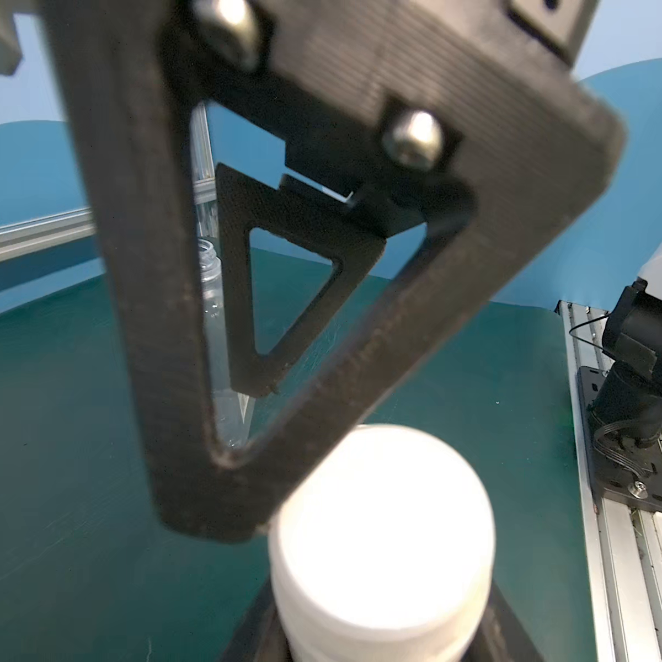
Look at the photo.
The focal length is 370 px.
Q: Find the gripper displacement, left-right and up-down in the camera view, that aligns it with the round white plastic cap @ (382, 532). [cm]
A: 0.0 to the left, 3.6 up
